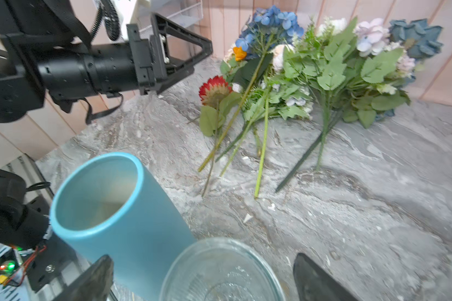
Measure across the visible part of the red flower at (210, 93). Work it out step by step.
Real size ≈ 8.3 cm
Edges: (202, 103), (224, 79)
Size in pixels = √((224 − 202)² + (103 − 79)²) = 33 px
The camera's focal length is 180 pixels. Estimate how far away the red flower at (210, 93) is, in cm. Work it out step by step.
Depth = focal length × real size ÷ size in pixels = 180 × 8.3 ÷ 33 = 45.3 cm
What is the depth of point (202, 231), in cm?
32.1
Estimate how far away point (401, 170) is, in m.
0.333
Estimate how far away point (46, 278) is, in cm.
30.6
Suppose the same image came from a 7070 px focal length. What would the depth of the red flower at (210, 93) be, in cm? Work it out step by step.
Depth = focal length × real size ÷ size in pixels = 7070 × 8.3 ÷ 33 = 1778.2 cm
